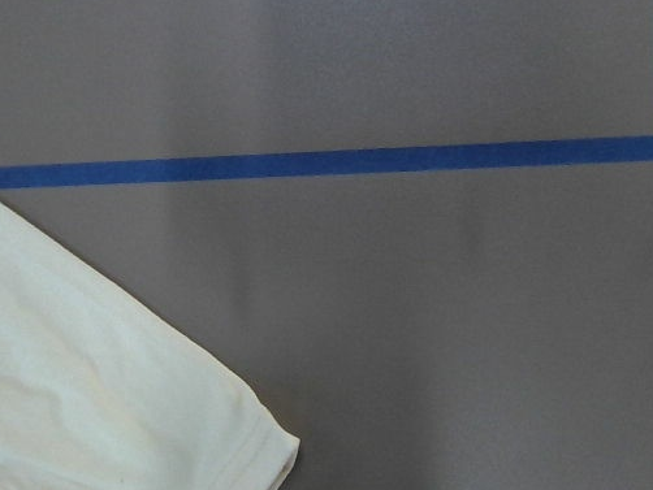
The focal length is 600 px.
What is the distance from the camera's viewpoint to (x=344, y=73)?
248 millimetres

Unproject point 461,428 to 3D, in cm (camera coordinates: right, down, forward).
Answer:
(5.5, 7.5, 24.9)

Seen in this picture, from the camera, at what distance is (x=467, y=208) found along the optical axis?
24.6 centimetres

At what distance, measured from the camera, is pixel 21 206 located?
26.4 centimetres

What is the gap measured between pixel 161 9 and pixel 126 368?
15.5 centimetres

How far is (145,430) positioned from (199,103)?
0.141 meters

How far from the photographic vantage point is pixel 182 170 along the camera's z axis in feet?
0.842

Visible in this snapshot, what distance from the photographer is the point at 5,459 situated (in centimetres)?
26.0

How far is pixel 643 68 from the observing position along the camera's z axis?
9.35 inches

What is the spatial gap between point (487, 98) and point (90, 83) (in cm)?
17.0

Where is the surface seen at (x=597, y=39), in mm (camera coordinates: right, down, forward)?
(108, -82, 239)

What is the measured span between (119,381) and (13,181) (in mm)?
101

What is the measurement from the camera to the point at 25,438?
0.259m

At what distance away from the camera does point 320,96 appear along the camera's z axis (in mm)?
250

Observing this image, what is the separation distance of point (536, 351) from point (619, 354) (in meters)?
0.032

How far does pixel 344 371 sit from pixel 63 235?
13.6 cm

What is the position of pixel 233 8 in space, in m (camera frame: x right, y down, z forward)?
(-0.040, -0.101, 0.252)

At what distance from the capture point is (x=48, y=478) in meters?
0.259
